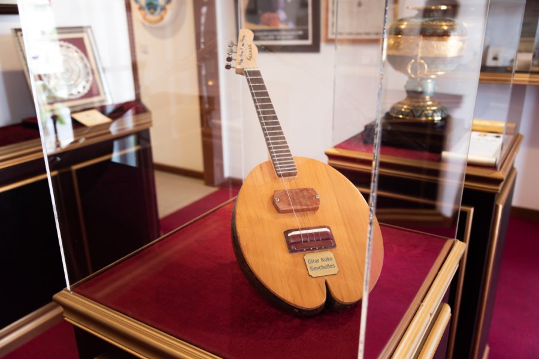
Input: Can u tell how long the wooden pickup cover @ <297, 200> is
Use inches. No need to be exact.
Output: 4in
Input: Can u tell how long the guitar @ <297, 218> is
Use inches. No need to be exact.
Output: 27in
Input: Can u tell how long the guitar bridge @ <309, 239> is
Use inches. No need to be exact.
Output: 4in
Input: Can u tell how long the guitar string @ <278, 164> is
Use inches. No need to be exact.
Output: 17in
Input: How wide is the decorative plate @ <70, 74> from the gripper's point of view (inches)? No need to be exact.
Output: 9in
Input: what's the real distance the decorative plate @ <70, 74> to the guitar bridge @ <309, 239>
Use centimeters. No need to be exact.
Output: 169cm
